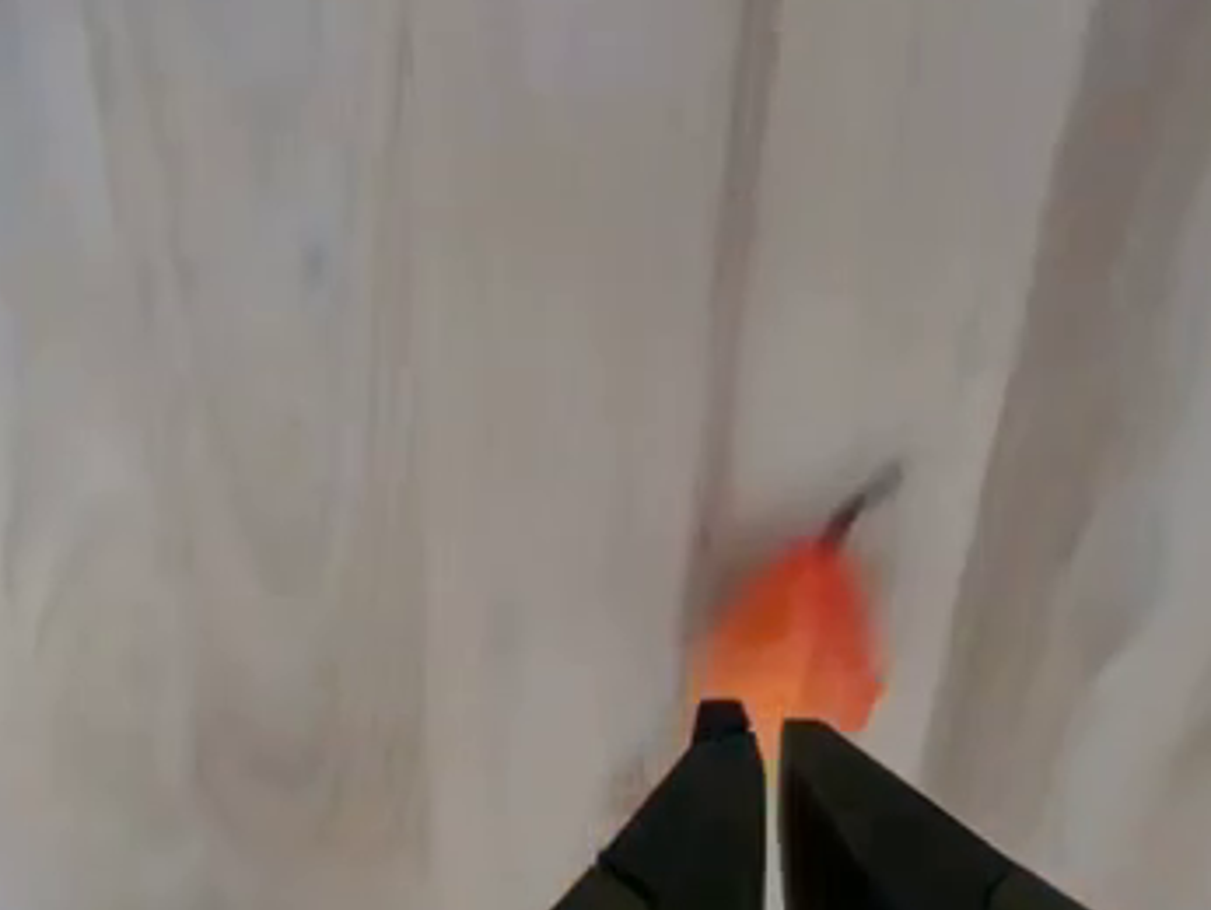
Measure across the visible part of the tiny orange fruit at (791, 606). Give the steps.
Real size ≈ 2.7 cm
Edges: (723, 600), (873, 614)
Size in the image = √((873 − 723)² + (614 − 600)²) = 151 px
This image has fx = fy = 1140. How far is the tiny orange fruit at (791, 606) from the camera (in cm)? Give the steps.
Depth = focal length × real size / size in the image = 1140 × 2.7 / 151 = 20.4 cm
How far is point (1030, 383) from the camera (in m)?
0.181
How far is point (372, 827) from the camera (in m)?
0.242
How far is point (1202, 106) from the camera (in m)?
0.158
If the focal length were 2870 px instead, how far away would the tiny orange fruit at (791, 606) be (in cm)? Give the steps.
Depth = focal length × real size / size in the image = 2870 × 2.7 / 151 = 51.3 cm
